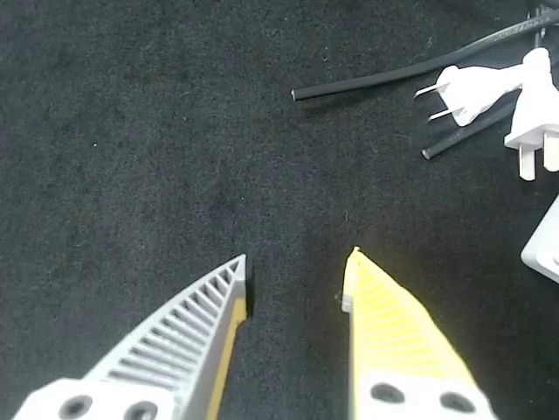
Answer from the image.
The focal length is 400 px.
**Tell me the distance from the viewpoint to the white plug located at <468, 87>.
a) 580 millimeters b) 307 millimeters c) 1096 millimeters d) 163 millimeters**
d) 163 millimeters

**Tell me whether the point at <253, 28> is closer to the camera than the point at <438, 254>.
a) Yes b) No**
b) No

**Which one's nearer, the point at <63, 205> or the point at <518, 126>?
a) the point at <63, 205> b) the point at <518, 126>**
b) the point at <518, 126>

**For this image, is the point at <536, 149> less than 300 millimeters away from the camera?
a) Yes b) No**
a) Yes

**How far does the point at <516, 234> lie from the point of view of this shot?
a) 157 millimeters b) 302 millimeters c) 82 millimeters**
a) 157 millimeters

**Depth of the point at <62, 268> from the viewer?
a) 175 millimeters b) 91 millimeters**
a) 175 millimeters

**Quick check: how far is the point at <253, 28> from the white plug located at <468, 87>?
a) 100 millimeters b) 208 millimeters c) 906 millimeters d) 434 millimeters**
a) 100 millimeters

